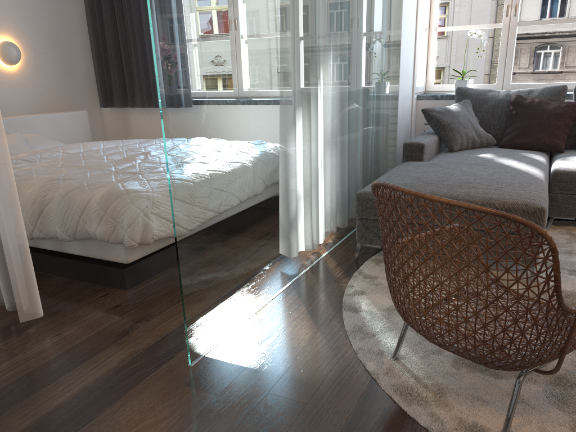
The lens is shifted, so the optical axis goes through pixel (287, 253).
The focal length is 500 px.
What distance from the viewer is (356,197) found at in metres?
2.78

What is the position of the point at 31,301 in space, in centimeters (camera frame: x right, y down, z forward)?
(-112, 21, 217)

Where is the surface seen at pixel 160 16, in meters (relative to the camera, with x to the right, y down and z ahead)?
(-0.39, -0.73, 1.52)

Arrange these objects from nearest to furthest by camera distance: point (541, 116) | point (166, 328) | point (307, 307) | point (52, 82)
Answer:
point (166, 328)
point (307, 307)
point (541, 116)
point (52, 82)

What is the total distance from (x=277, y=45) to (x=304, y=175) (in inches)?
26.4

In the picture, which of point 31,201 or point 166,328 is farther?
point 31,201

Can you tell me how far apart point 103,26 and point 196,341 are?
425 cm

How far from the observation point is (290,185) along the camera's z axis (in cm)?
247

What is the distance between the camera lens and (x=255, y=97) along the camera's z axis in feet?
6.80

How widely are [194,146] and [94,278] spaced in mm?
1282

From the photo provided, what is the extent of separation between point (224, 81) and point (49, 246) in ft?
5.02

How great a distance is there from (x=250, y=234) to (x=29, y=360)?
102 centimetres

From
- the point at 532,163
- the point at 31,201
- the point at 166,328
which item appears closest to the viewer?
the point at 166,328

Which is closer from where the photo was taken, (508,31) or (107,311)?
(107,311)

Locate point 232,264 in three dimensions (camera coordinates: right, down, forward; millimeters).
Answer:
(-233, 45, 2074)

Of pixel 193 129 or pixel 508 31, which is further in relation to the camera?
pixel 508 31

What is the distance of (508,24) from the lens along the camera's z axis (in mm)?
4316

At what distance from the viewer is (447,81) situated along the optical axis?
57364 mm

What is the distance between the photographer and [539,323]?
1737 mm

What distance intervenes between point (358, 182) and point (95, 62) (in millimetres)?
3333

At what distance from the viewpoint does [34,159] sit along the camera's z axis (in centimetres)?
324

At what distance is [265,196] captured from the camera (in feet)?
7.40

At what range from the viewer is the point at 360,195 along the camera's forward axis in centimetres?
277
